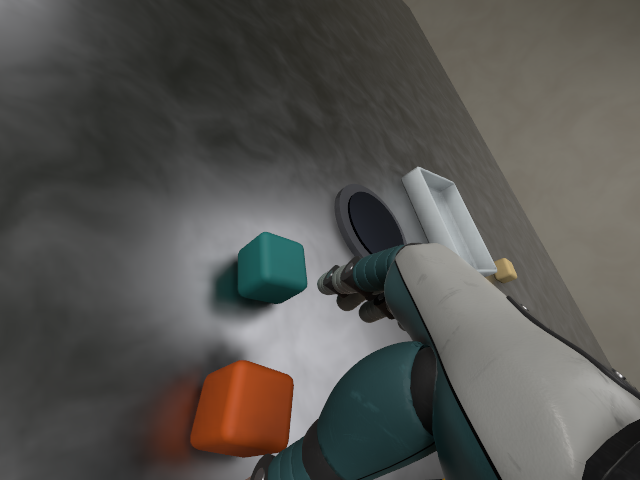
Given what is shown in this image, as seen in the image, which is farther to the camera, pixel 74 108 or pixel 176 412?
pixel 74 108

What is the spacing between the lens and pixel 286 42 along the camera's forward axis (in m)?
0.506

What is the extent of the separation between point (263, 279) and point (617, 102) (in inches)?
150.48

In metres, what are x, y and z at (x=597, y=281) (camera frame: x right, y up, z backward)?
(2.297, -0.343, -2.916)

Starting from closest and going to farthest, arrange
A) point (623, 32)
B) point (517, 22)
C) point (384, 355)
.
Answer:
point (384, 355) < point (623, 32) < point (517, 22)

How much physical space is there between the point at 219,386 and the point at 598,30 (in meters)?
4.172

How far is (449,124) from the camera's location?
1023mm

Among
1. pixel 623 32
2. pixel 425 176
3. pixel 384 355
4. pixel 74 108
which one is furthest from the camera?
pixel 623 32

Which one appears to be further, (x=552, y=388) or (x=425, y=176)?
(x=425, y=176)

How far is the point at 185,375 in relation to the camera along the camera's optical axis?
7.98 inches

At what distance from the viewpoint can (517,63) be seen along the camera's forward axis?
343.6 centimetres

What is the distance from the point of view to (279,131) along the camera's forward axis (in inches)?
15.25

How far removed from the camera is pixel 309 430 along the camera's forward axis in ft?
0.388

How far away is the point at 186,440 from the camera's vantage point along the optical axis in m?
0.188

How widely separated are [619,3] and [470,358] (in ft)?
13.954

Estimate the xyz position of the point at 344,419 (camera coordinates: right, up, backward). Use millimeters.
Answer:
(7, -51, -99)

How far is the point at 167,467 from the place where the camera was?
0.177 m

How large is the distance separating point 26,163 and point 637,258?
3687 mm

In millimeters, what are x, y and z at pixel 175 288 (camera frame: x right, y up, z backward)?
(-91, -31, -222)

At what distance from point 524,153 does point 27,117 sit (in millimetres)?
3858

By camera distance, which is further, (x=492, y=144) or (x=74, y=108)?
(x=492, y=144)

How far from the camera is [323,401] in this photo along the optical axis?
261 millimetres

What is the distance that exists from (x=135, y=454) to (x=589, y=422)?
18.8cm
